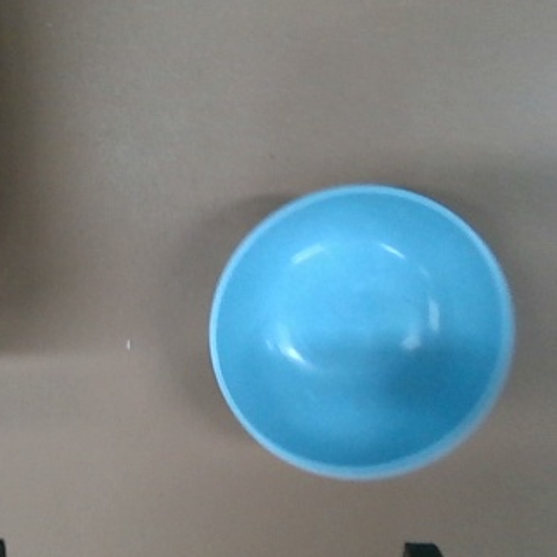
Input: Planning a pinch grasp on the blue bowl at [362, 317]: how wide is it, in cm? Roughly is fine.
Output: 14 cm wide.
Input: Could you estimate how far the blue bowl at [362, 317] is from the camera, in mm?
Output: It's 338 mm away.
